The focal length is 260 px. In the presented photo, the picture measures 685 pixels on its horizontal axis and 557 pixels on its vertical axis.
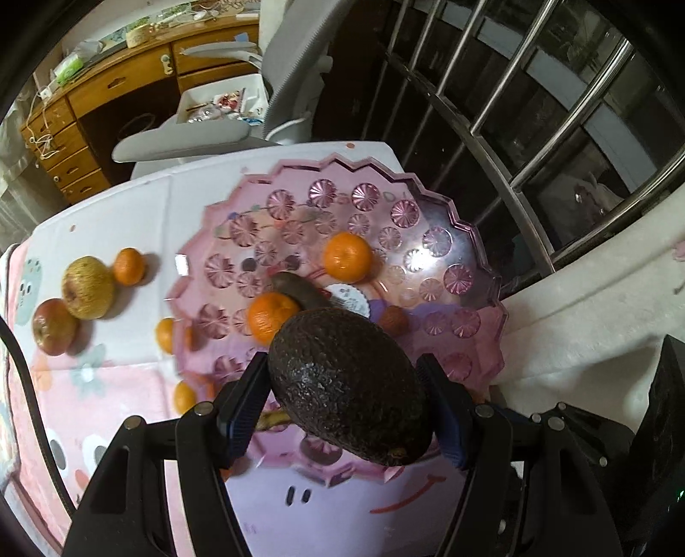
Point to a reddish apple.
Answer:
(54, 328)

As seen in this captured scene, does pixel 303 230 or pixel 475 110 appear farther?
pixel 475 110

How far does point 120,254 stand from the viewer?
0.20 m

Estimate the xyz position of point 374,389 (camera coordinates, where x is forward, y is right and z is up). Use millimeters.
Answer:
(82, 11, -32)

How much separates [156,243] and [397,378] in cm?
29.2

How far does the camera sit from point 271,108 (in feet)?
1.19

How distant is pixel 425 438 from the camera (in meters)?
0.08

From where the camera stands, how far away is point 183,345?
0.15m

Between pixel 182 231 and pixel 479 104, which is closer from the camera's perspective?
pixel 182 231

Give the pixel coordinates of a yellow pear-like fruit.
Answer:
[88, 287]

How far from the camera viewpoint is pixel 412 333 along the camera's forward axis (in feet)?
0.80

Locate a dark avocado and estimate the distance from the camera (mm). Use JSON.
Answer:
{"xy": [349, 388], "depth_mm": 82}

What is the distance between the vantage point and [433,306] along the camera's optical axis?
24.4cm

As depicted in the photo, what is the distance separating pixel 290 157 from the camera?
315 millimetres

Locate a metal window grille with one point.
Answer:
[535, 107]

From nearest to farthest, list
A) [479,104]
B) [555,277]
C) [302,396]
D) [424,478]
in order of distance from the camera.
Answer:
[302,396] → [555,277] → [424,478] → [479,104]

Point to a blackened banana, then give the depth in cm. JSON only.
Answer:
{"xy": [300, 291], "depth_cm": 21.9}

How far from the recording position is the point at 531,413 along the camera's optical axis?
0.637 ft

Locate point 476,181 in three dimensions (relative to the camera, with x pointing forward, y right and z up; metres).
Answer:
(0.349, 0.213, 0.172)

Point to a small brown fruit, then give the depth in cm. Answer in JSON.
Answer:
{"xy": [393, 320], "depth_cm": 22.6}

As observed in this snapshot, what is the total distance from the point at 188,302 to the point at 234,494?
0.18m

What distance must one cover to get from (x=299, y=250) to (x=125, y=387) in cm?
23.3

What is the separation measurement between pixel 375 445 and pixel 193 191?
12.90 inches
